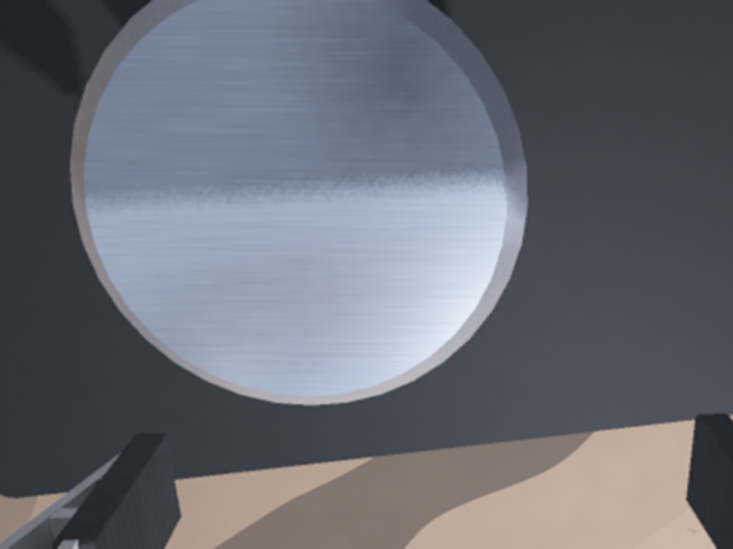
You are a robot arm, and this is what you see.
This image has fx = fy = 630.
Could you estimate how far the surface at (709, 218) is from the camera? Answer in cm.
approximately 20.6cm
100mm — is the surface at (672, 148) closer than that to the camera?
no
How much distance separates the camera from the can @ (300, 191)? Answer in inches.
approximately 3.9in
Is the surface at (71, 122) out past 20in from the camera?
no
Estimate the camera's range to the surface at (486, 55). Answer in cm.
approximately 19.4cm
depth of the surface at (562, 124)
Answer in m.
approximately 0.199m
